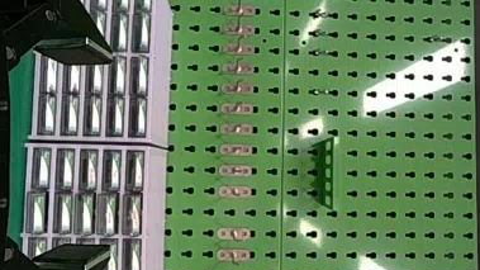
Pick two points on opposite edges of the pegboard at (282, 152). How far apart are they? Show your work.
True span ~ 75.7 cm
Edges: (170, 152), (474, 152)
Apparent span = 474 - 170 = 304 px
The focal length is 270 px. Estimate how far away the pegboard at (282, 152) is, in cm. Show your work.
Distance = focal length * true span / apparent span = 270 * 75.7 / 304 = 67.2 cm
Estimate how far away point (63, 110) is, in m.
0.499
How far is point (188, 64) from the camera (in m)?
0.665
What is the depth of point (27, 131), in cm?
49.3
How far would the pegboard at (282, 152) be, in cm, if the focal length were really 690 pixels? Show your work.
Distance = focal length * true span / apparent span = 690 * 75.7 / 304 = 171.8 cm
